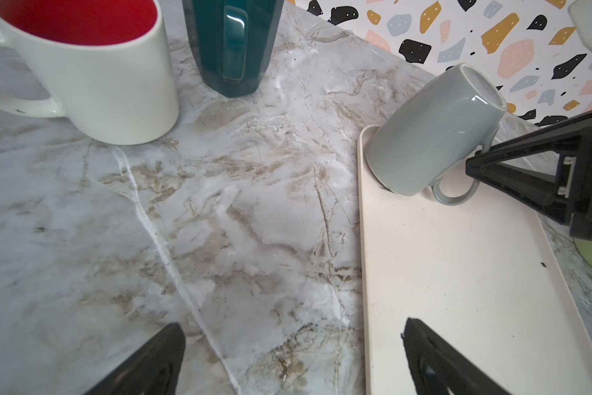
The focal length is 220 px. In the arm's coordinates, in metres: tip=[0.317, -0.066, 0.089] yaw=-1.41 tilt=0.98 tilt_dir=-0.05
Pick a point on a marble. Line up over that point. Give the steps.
Marble: pixel (201, 228)
Spot straight below the gripper: (263, 332)
Gap right in the image: about -0.055 m
Gap up in the image: about 0.069 m
Image right, in the arm's axes = (cos(yaw), sin(yaw)) = (cos(-1.41), sin(-1.41)) = (0.160, -0.987)
Image up, in the arm's axes = (-sin(yaw), cos(yaw)) = (0.987, 0.160)
Move = gap right * image right + gap up * image up = -0.055 * (0.160, -0.987) + 0.069 * (0.987, 0.160) = (0.059, 0.065) m
Goal = tip + move = (0.317, -0.066) + (0.059, 0.065) = (0.376, -0.001) m
Length of the move = sqrt(0.059^2 + 0.065^2) = 0.088 m
Already lined up (within 0.02 m)? 0.088 >= 0.02, so no
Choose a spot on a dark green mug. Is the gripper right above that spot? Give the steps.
Dark green mug: pixel (232, 28)
Spot straight below the gripper: (263, 332)
Gap right in the image: about -0.049 m
Gap up in the image: about 0.163 m
Image right, in the arm's axes = (cos(yaw), sin(yaw)) = (cos(-1.41), sin(-1.41)) = (0.160, -0.987)
Image up, in the arm's axes = (-sin(yaw), cos(yaw)) = (0.987, 0.160)
Move = gap right * image right + gap up * image up = -0.049 * (0.160, -0.987) + 0.163 * (0.987, 0.160) = (0.153, 0.074) m
Goal = tip + move = (0.317, -0.066) + (0.153, 0.074) = (0.470, 0.008) m
Length of the move = sqrt(0.153^2 + 0.074^2) = 0.170 m
Lined up (within 0.02 m)? 0.170 >= 0.02, so no
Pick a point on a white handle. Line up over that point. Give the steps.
White handle: pixel (42, 108)
Spot straight below the gripper: (263, 332)
Gap right in the image: about -0.171 m
Gap up in the image: about 0.132 m
Image right, in the arm's axes = (cos(yaw), sin(yaw)) = (cos(-1.41), sin(-1.41)) = (0.160, -0.987)
Image up, in the arm's axes = (-sin(yaw), cos(yaw)) = (0.987, 0.160)
Move = gap right * image right + gap up * image up = -0.171 * (0.160, -0.987) + 0.132 * (0.987, 0.160) = (0.103, 0.190) m
Goal = tip + move = (0.317, -0.066) + (0.103, 0.190) = (0.420, 0.124) m
Length of the move = sqrt(0.103^2 + 0.190^2) = 0.216 m
Already lined up (within 0.02 m)? 0.216 >= 0.02, so no
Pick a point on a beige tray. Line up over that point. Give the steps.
Beige tray: pixel (454, 270)
Spot straight below the gripper: (263, 332)
Gap right in the image: about 0.198 m
Gap up in the image: about 0.052 m
Image right, in the arm's axes = (cos(yaw), sin(yaw)) = (cos(-1.41), sin(-1.41)) = (0.160, -0.987)
Image up, in the arm's axes = (-sin(yaw), cos(yaw)) = (0.987, 0.160)
Move = gap right * image right + gap up * image up = 0.198 * (0.160, -0.987) + 0.052 * (0.987, 0.160) = (0.083, -0.187) m
Goal = tip + move = (0.317, -0.066) + (0.083, -0.187) = (0.400, -0.253) m
Length of the move = sqrt(0.083^2 + (-0.187)^2) = 0.205 m
Already lined up (within 0.02 m)? 0.205 >= 0.02, so no
